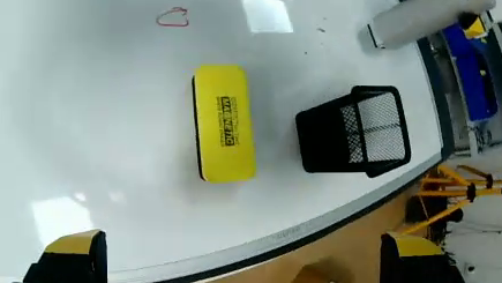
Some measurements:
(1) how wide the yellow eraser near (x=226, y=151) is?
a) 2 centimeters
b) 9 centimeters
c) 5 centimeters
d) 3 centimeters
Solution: c
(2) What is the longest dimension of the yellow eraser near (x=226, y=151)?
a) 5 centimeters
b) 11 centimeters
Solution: b
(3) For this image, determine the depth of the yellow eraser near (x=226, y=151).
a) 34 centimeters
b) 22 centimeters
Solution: b
